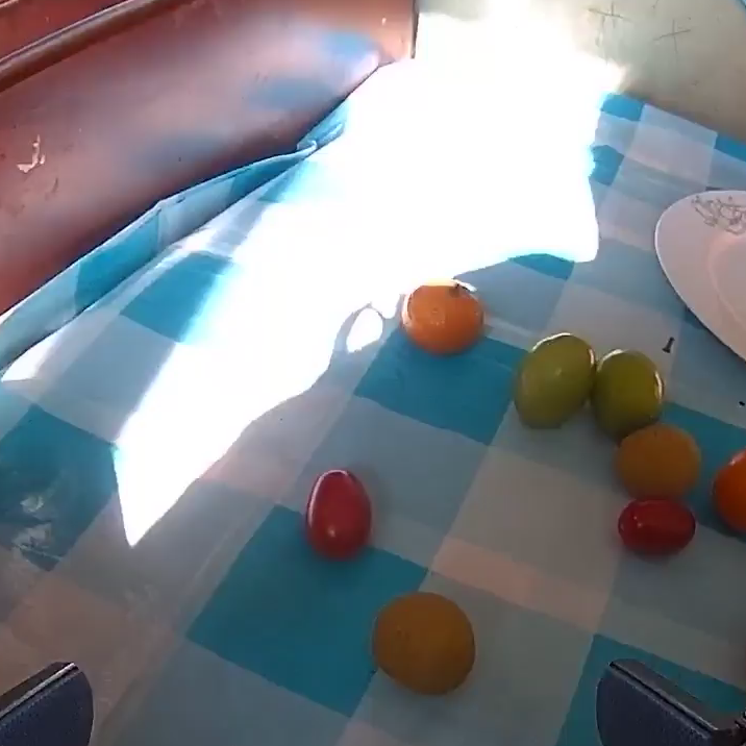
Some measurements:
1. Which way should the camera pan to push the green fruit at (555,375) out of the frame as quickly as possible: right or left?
left
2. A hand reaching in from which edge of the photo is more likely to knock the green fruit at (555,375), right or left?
right
